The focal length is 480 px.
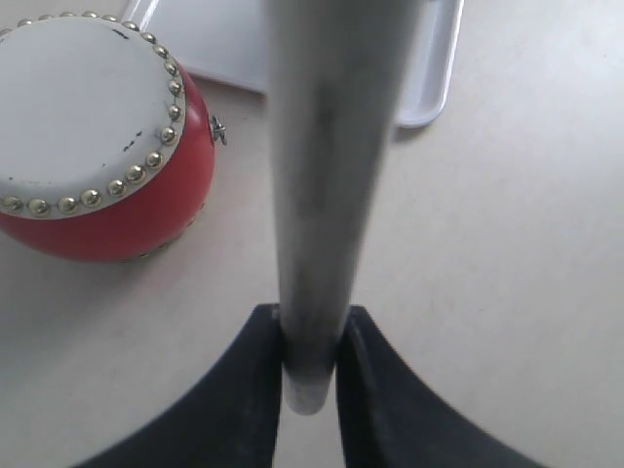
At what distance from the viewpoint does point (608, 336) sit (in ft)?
1.078

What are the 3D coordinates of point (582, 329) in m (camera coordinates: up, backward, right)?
(-0.080, -0.330, 0.185)

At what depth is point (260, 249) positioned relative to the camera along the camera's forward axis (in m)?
0.338

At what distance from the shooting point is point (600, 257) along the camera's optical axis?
0.349m

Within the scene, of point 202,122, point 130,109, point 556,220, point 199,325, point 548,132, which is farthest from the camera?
point 548,132

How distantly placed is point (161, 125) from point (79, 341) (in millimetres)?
157

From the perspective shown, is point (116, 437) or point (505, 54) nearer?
point (116, 437)

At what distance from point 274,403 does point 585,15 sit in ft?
1.541

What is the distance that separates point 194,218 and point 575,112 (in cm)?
31.4

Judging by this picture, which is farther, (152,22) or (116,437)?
(152,22)

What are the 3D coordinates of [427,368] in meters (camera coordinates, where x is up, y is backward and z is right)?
(-0.102, -0.315, 0.076)

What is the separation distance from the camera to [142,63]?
0.844 feet

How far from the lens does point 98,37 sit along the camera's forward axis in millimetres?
261

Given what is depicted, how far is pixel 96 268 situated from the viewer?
0.326 metres

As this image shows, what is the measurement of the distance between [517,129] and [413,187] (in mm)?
102

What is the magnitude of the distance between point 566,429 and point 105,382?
0.291m

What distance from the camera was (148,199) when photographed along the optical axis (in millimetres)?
256

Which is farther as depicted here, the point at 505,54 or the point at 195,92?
the point at 505,54

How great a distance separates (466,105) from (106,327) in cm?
31.4

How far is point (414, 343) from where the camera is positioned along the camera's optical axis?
32.0 centimetres

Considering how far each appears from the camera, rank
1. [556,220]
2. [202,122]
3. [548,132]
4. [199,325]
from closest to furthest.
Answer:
[202,122] → [199,325] → [556,220] → [548,132]

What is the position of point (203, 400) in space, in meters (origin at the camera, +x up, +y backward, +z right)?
(-0.029, -0.074, -0.017)

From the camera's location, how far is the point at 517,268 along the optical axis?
343mm
